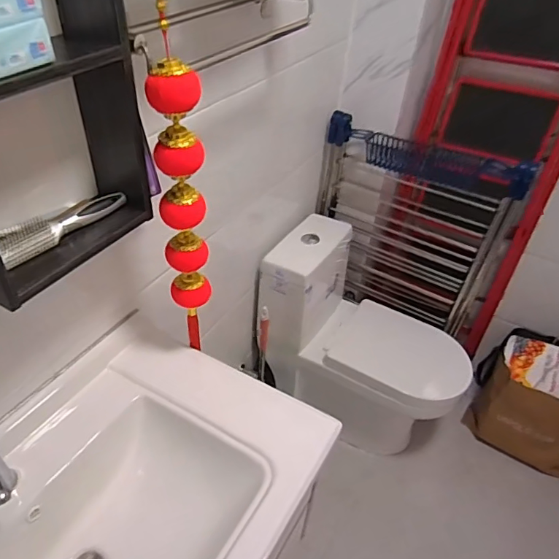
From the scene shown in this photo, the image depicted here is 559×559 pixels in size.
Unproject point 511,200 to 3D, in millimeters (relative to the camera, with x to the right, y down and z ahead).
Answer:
(592, -198, 1300)

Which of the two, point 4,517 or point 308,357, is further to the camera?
point 308,357

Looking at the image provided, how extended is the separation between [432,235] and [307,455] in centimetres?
94.5

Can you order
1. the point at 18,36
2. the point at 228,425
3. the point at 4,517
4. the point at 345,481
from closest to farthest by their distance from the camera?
the point at 18,36
the point at 4,517
the point at 228,425
the point at 345,481

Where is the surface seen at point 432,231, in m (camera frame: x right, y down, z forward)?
(0.458, -0.139, 1.498)

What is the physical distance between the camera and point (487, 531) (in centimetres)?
153.8

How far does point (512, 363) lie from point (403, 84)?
0.92m

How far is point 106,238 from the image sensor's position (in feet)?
2.16

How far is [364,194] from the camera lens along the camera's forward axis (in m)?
1.59

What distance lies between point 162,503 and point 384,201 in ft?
3.72

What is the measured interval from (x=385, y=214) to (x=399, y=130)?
260mm

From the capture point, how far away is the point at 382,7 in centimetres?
134.4

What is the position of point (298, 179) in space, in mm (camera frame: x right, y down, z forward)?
(54, -307, 1516)

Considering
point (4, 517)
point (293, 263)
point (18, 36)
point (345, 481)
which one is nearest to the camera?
point (18, 36)

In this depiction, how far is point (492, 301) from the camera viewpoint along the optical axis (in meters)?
1.70

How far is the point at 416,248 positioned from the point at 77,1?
1.21m

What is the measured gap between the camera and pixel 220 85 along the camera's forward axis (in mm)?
1084

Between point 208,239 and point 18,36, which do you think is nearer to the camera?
point 18,36

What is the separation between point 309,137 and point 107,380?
38.12 inches

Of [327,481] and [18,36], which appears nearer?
[18,36]

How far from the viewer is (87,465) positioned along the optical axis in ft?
2.49

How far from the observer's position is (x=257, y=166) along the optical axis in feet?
4.50

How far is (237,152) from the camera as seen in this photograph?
129.7cm
